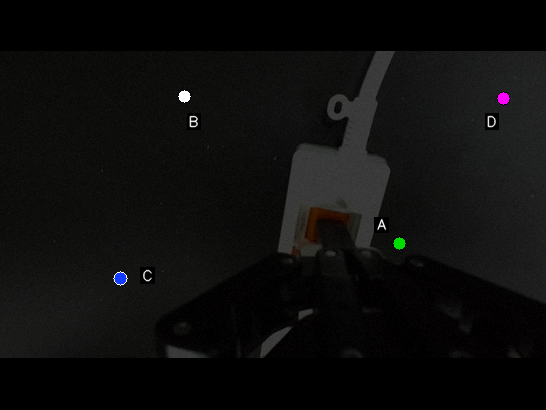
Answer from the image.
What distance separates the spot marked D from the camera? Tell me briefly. About 169 mm.
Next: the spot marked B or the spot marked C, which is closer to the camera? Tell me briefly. The spot marked B is closer.
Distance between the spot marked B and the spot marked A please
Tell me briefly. Approximately 169 mm.
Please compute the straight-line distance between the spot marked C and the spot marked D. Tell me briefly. About 292 mm, straight-line.
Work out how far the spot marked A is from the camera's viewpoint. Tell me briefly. Maybe 205 mm.
